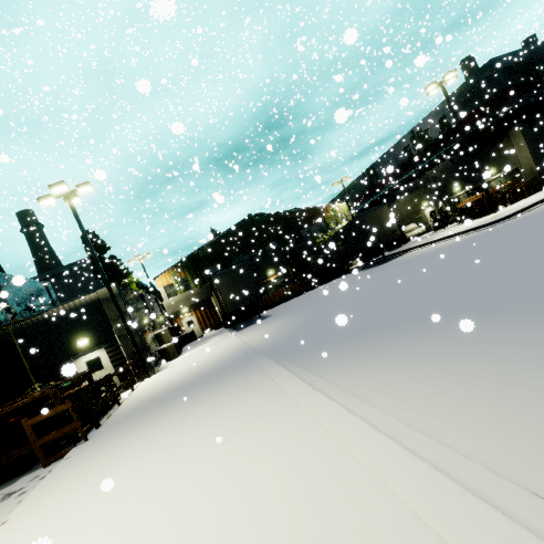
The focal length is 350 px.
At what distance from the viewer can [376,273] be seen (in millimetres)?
21938

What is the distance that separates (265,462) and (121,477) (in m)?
2.91

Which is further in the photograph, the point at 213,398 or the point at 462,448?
the point at 213,398

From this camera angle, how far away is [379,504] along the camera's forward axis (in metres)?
2.42

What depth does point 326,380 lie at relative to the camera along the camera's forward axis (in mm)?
6393

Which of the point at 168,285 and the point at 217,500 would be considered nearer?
the point at 217,500

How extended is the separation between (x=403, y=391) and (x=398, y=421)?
0.89m

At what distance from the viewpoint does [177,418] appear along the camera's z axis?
7.28 m

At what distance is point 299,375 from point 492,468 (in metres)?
4.72

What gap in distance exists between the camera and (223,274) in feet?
80.2

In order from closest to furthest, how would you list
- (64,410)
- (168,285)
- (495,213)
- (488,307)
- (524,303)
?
1. (524,303)
2. (488,307)
3. (64,410)
4. (495,213)
5. (168,285)

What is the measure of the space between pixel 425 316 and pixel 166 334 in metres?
17.8

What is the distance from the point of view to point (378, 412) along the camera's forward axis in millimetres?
4149

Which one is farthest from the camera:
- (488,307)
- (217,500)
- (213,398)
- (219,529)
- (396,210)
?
(396,210)

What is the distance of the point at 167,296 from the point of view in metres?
38.3

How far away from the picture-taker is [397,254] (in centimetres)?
2884

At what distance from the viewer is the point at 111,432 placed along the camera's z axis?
8.72 m

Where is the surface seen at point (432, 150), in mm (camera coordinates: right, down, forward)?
(16674, -12403, 36884)

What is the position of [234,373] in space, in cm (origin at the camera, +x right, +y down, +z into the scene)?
(-98, 272, 930)

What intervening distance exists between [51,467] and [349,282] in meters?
19.1

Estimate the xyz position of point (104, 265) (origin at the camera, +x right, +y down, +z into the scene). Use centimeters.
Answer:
(-1661, -48, 3567)

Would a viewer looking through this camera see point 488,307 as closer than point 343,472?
No

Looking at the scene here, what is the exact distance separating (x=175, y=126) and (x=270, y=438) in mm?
3821
